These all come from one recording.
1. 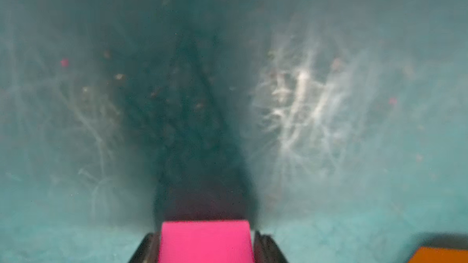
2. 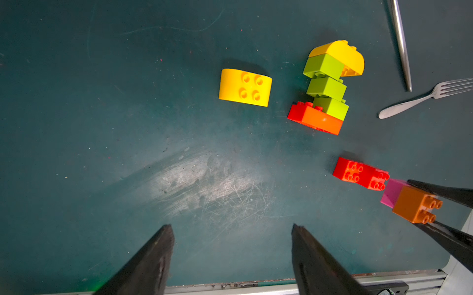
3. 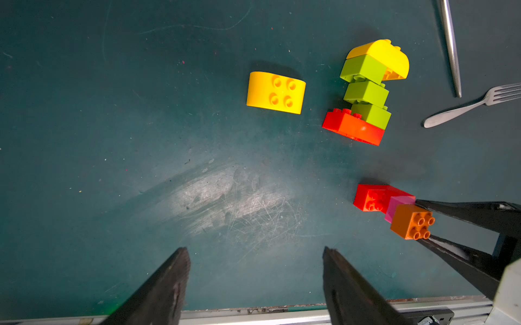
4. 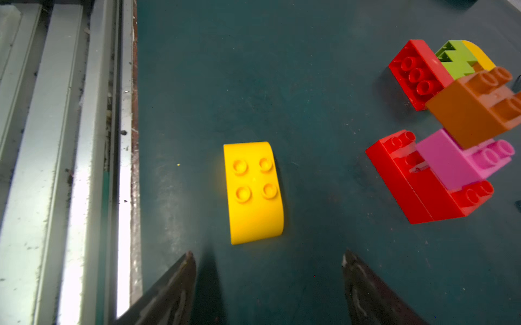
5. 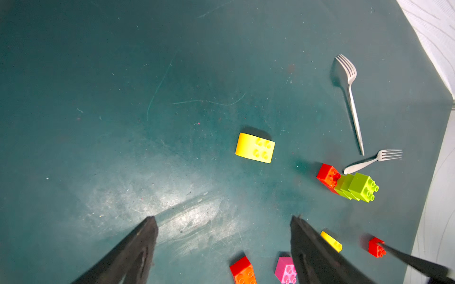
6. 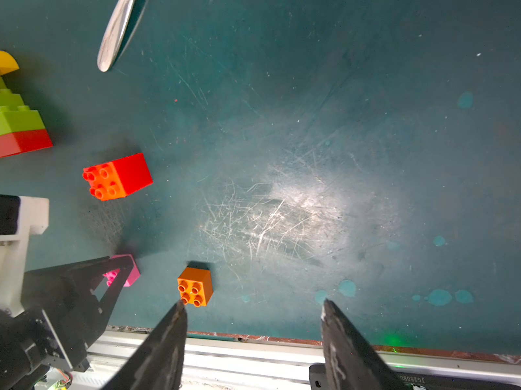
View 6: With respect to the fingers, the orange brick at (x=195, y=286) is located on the left.
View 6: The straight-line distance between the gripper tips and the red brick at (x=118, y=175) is 178 mm.
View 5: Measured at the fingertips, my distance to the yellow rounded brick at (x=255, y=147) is 149 mm.
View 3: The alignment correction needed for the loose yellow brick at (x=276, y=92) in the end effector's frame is 19 mm to the right and 60 mm up.
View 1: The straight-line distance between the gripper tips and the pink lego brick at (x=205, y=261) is 11 mm.
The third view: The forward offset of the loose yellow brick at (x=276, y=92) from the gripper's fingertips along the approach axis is 129 mm.
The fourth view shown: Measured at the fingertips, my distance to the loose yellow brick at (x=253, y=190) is 37 mm.
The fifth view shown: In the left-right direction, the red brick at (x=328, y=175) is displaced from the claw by 197 mm to the right.
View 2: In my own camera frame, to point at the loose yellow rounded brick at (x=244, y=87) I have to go up.
